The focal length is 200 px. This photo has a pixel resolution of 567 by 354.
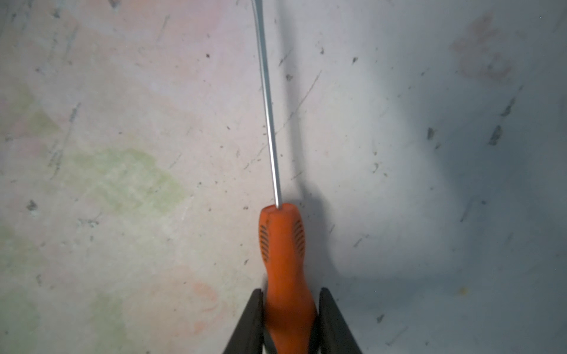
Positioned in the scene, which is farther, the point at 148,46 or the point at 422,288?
the point at 422,288

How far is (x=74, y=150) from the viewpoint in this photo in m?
0.086

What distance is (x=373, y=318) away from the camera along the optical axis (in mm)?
103

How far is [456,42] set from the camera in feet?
0.286

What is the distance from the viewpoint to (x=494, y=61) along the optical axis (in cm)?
8.9

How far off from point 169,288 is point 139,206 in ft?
0.128

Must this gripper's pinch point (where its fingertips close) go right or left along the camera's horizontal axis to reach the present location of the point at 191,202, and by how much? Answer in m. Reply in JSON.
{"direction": "left", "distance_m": 0.043}

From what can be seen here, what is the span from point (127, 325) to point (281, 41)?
14.4cm

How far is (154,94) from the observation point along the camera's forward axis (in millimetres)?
85

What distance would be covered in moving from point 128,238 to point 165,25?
3.48 inches

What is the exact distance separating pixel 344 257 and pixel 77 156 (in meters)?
0.128

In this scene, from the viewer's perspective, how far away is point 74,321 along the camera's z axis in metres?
0.096

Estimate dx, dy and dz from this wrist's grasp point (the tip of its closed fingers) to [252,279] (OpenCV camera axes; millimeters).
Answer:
(-16, -7, 3)

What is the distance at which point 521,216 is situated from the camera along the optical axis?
100mm

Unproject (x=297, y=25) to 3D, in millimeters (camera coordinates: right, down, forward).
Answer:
(4, -62, 84)

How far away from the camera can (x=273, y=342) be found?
74mm

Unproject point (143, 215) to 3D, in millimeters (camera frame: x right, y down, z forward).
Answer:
(-66, 14, 91)

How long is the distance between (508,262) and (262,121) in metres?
0.142

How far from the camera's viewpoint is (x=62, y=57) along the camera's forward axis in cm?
8.1

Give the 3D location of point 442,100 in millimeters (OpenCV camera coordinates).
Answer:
(70, -35, 90)

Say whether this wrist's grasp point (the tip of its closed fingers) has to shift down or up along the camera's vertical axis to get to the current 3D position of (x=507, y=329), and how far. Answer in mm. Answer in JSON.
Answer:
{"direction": "down", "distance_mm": 24}

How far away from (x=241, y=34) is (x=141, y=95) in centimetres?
4.9

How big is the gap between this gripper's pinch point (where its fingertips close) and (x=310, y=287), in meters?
0.014
